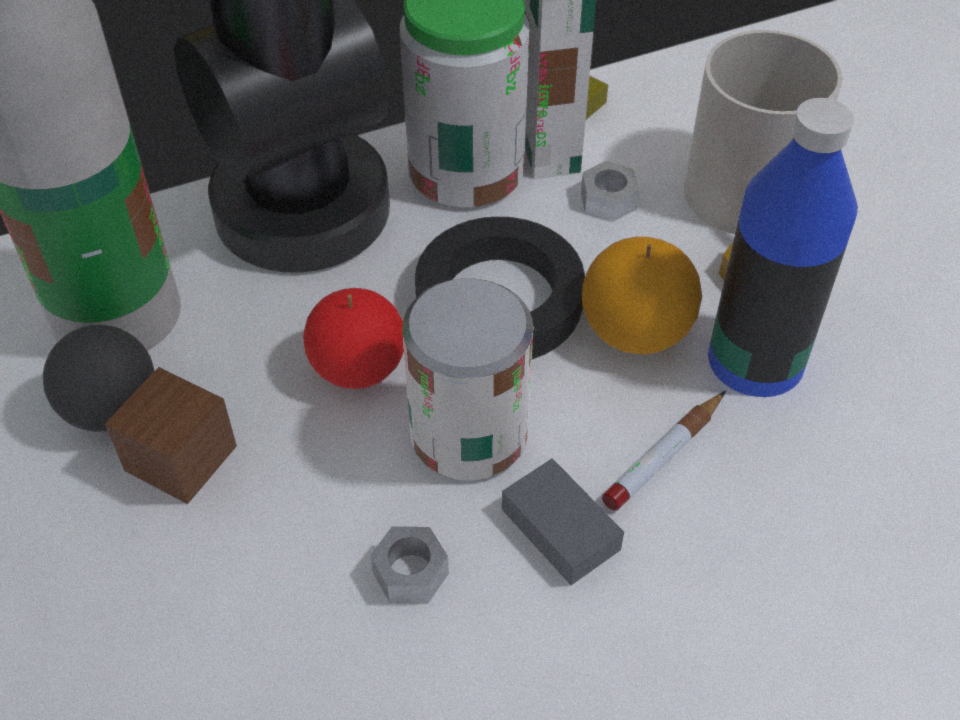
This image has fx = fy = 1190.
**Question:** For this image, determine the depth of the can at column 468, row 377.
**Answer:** approximately 25.6 in

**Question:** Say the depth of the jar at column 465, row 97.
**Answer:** approximately 31.6 in

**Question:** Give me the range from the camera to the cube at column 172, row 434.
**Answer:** approximately 27.4 in

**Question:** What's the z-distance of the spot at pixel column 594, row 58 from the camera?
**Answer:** approximately 77.8 in

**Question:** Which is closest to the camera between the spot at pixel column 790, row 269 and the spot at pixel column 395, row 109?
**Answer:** the spot at pixel column 790, row 269

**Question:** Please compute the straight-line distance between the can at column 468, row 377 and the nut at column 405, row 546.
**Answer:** approximately 4.5 in

